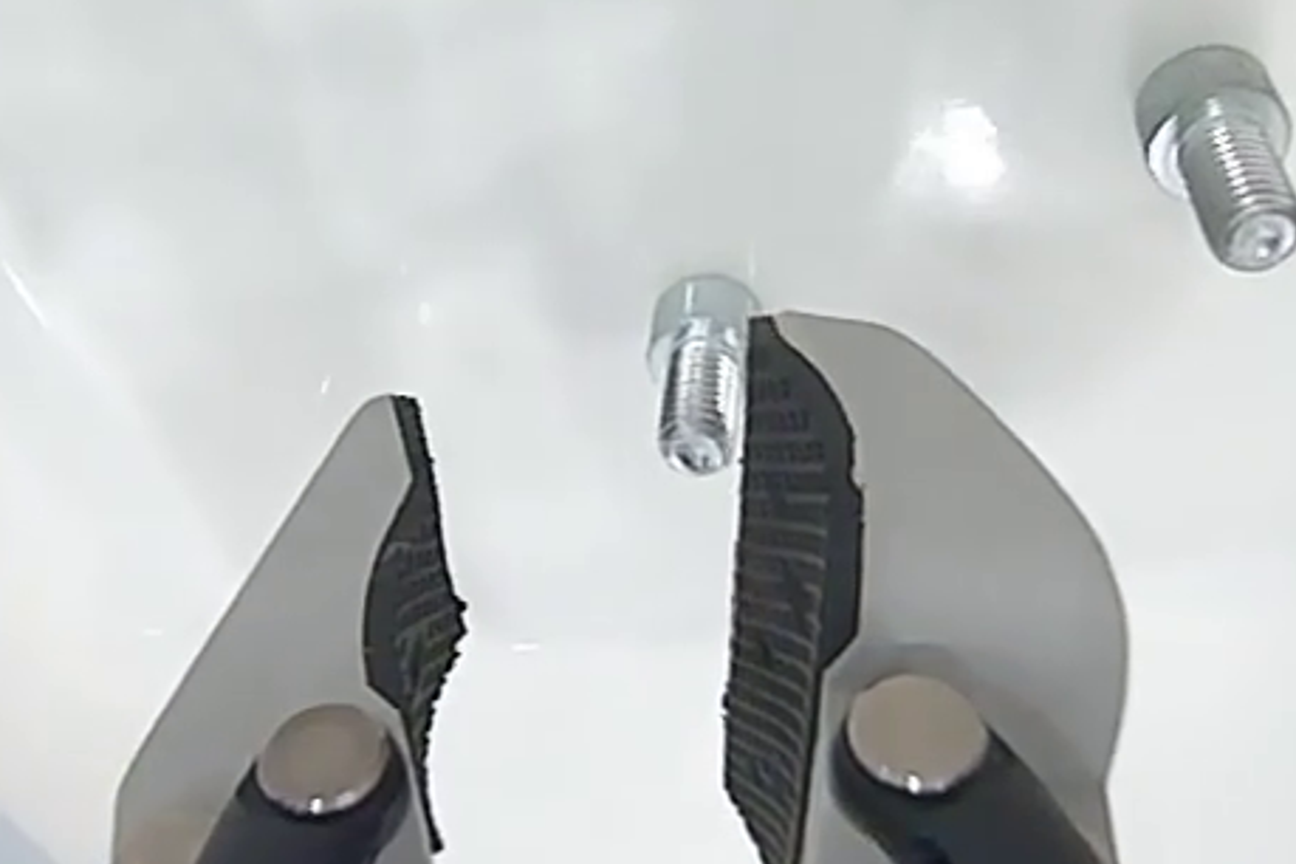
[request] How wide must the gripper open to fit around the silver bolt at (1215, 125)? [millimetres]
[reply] 12 mm
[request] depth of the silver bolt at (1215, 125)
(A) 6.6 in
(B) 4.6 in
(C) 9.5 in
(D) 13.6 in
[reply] (B) 4.6 in
